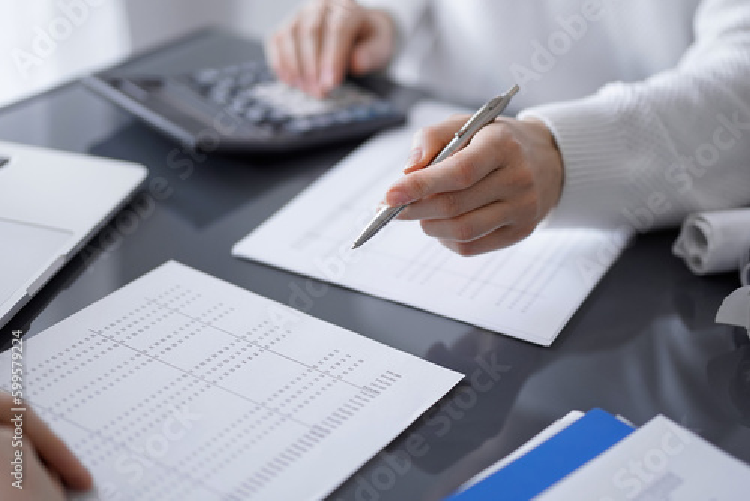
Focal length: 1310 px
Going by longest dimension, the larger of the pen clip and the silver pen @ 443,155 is the silver pen.
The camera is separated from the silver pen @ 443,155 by 698 mm.
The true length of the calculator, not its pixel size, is 214 mm.
